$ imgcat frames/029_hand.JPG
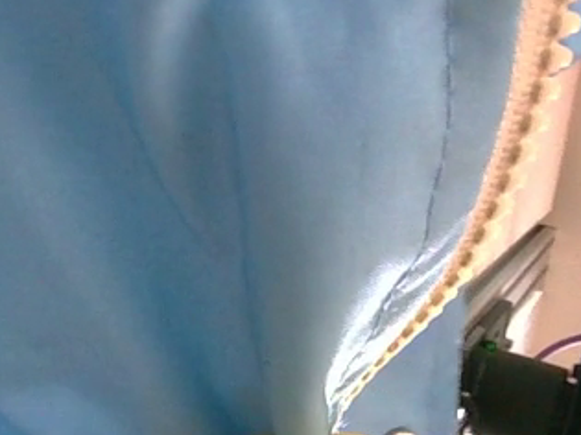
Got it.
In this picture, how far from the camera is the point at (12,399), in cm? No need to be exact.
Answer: It's roughly 9cm from the lens.
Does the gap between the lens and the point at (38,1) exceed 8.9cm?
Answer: No.
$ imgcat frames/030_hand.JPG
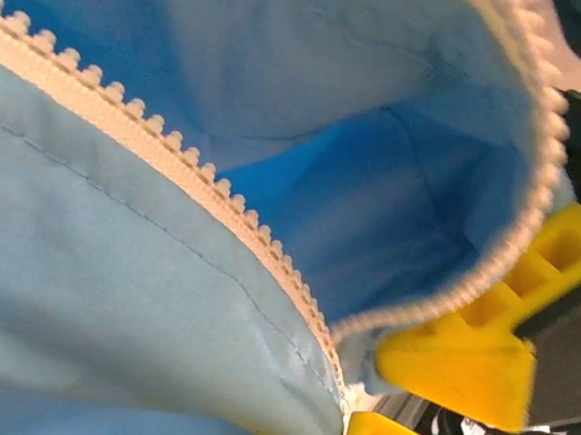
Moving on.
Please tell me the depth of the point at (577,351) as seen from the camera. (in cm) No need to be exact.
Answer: I'd say 12cm.
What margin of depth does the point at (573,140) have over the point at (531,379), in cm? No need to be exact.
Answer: 3cm behind.
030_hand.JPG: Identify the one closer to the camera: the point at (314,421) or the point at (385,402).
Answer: The point at (314,421) sits closer.
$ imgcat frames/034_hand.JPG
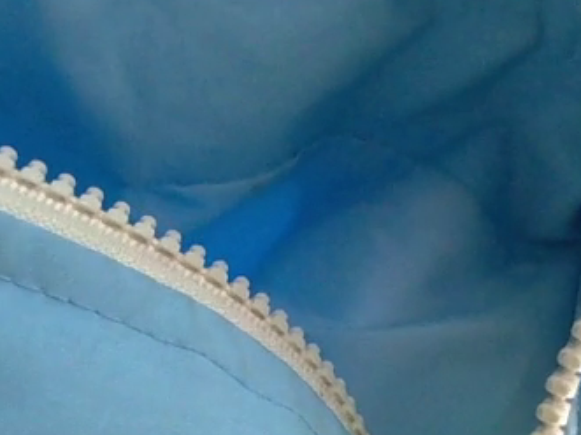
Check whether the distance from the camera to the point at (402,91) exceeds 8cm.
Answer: Yes.
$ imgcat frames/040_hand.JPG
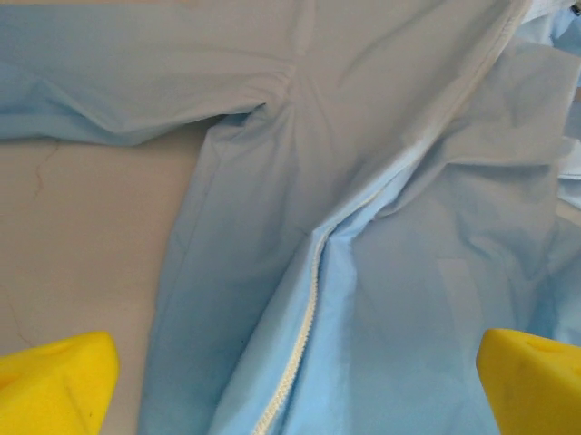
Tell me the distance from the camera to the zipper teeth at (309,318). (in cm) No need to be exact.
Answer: The zipper teeth at (309,318) sits about 24cm away.
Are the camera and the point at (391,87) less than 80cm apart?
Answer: Yes.
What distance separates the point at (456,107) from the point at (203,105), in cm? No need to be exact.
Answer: Approximately 22cm.
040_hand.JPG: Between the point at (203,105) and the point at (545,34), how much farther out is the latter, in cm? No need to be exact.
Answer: 11cm farther.
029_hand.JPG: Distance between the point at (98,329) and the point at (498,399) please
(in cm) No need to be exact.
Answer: My estimate is 42cm.
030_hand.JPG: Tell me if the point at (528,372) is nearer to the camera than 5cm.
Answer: No.
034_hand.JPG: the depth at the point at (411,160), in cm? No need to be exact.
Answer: The depth is 12cm.
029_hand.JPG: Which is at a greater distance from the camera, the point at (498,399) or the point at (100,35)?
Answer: That would be the point at (498,399).
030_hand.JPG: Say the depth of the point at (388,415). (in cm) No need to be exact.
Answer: That's 34cm.
